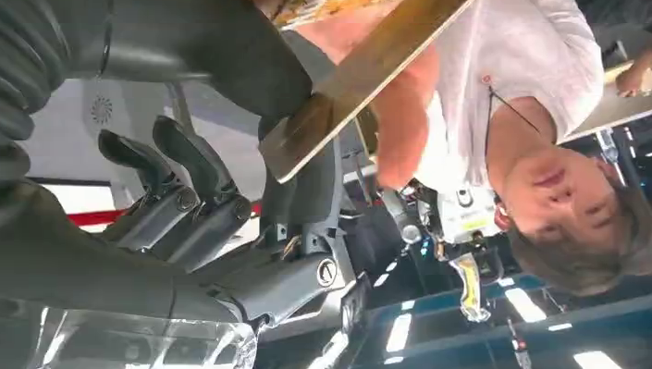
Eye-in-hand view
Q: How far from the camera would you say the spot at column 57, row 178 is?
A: ~77.5 inches
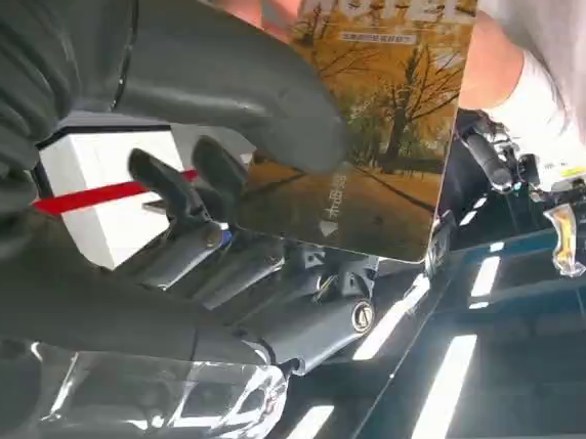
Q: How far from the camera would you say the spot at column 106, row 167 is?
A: ~83.1 inches
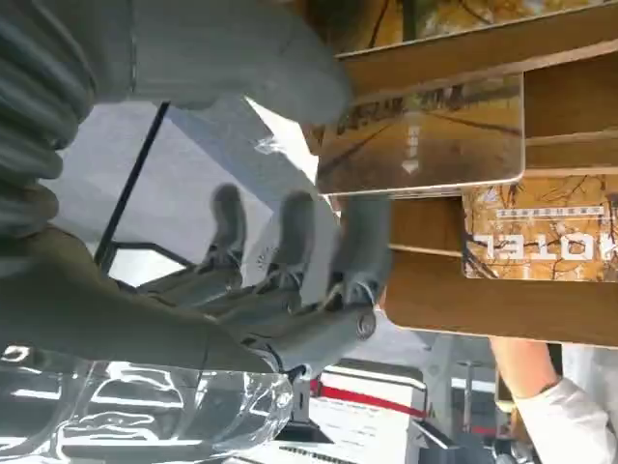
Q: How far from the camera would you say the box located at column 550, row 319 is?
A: ~6.1 inches
